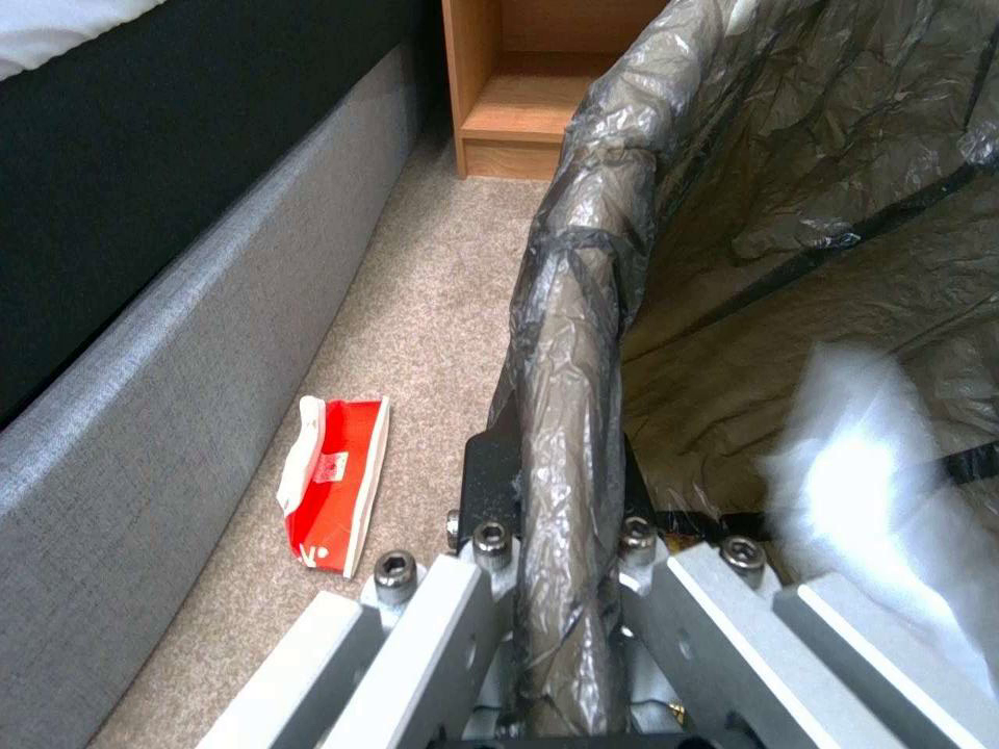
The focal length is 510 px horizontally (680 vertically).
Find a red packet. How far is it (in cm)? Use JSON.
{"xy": [334, 459], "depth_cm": 55.2}
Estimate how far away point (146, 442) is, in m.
0.445
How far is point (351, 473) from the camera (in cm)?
54.1
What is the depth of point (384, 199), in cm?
79.9
